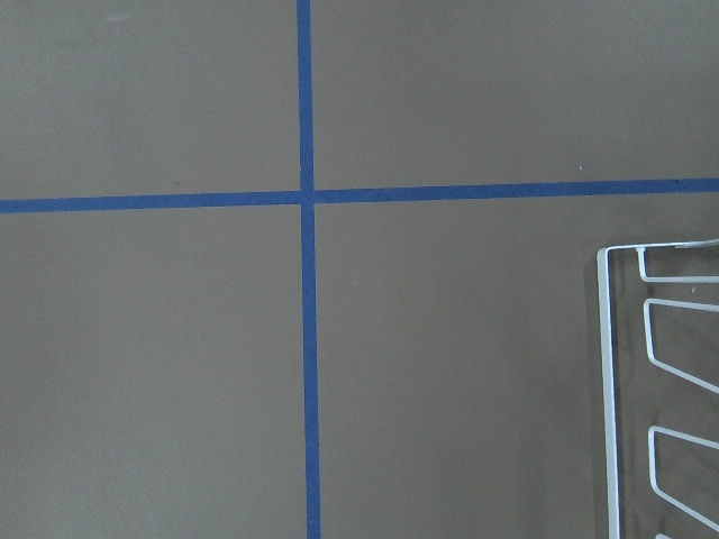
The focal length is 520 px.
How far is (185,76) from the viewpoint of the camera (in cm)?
39.6

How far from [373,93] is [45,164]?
10.11 inches

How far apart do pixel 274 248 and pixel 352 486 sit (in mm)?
183

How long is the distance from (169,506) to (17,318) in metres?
0.184

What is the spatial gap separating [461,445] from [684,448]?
0.157m

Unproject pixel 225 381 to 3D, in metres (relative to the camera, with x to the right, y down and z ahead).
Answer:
(-0.100, 0.081, 0.387)

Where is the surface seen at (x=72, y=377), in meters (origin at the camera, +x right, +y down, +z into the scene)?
(-0.217, 0.080, 0.394)

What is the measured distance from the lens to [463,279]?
38.0 cm

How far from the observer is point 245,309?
388mm

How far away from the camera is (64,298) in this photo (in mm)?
397

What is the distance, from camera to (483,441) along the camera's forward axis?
0.375m

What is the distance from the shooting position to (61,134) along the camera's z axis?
1.311 feet

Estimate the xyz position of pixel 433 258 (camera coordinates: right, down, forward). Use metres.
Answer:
(0.054, -0.009, 0.382)

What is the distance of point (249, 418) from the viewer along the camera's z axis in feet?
1.264

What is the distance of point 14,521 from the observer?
1.289ft

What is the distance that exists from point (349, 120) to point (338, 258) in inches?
4.07

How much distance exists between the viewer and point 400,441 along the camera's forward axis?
37.9 centimetres

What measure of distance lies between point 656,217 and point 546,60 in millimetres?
140
